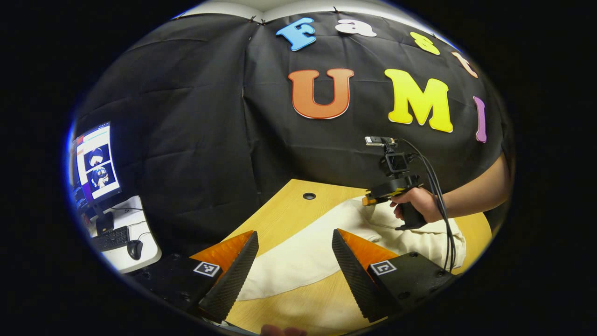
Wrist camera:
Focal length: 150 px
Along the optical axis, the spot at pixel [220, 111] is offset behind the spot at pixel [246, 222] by 20.8 centimeters.
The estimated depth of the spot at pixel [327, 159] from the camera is 66.3 centimeters.
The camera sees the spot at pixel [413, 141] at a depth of 47.0 centimeters.
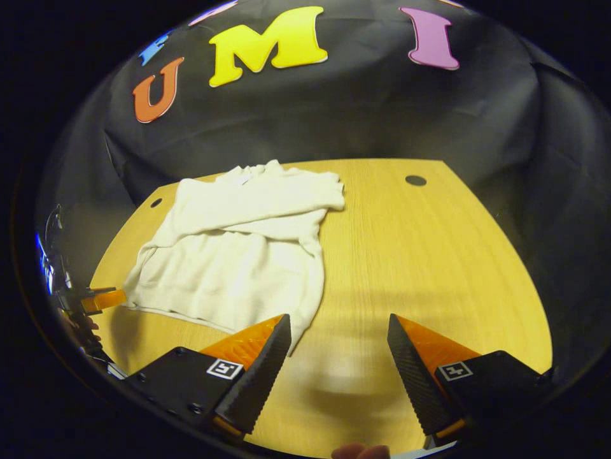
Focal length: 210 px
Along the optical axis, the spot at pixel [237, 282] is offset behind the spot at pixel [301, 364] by 9.0 centimeters.
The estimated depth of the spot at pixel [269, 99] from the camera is 46.5 centimeters.
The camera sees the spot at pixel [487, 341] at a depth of 14.3 centimeters.
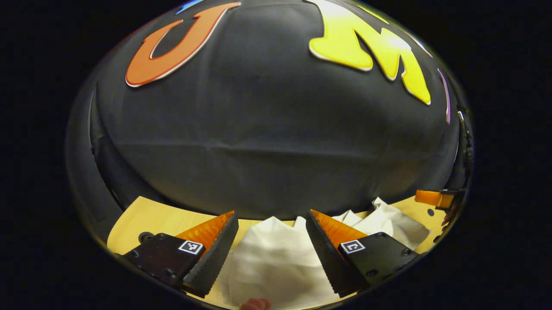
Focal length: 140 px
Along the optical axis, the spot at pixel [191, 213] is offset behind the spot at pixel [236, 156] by 3.4 centimeters.
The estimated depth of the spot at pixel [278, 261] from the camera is 16.2 centimeters.
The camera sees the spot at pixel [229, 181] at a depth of 21.9 centimeters.
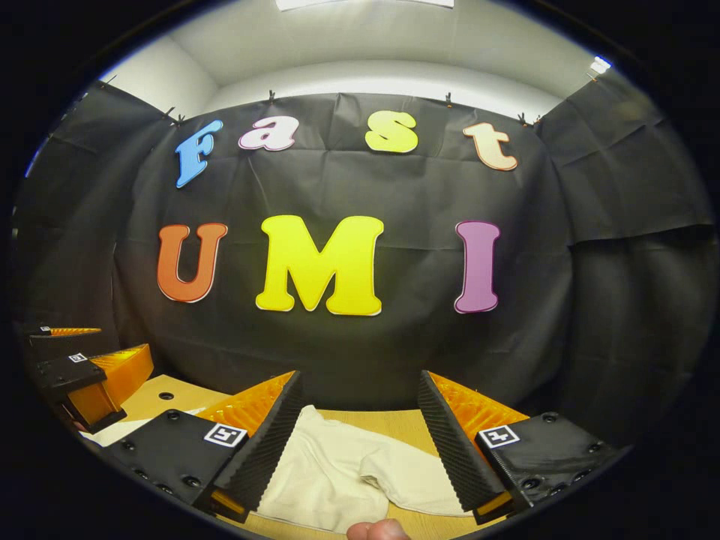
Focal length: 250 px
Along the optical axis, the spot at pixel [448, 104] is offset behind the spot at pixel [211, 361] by 16.2 centimeters.
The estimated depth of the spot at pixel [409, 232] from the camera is 67.9 centimeters.
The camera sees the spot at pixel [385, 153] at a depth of 73.0 centimeters.
